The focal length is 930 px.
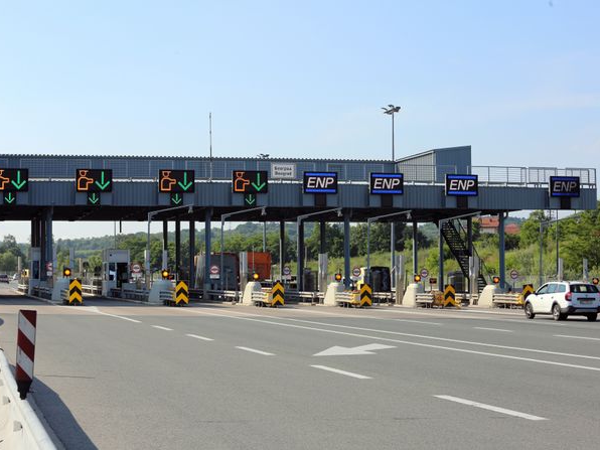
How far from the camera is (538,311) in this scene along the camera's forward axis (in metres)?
35.4

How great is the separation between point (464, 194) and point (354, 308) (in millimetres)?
13171

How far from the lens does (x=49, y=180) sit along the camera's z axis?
5294 centimetres

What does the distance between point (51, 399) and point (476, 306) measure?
136 feet

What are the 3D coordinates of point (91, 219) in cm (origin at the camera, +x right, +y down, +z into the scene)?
(-1624, -39, 7215)

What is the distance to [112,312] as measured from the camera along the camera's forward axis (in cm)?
3882

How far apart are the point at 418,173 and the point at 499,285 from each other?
28.6ft

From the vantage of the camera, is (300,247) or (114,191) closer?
(114,191)

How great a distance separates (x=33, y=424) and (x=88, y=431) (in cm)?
208

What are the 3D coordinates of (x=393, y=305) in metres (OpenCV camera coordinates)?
(5.14, 4.45, 51.35)

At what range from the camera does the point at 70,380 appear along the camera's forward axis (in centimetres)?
1371

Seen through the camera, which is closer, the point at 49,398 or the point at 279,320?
the point at 49,398

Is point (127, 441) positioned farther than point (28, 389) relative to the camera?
No

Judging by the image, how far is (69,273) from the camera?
2003 inches

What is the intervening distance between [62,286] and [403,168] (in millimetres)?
24301

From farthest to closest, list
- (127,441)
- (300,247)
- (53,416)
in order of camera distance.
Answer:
(300,247) → (53,416) → (127,441)

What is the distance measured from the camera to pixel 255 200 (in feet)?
179

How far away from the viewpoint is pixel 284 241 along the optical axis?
232ft

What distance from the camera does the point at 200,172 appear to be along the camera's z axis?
6389cm

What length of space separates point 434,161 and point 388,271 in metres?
8.83

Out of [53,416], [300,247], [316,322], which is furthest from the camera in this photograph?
[300,247]

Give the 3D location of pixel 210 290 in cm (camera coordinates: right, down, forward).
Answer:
(-563, 413, 5865)

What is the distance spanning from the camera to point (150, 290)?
52353 millimetres
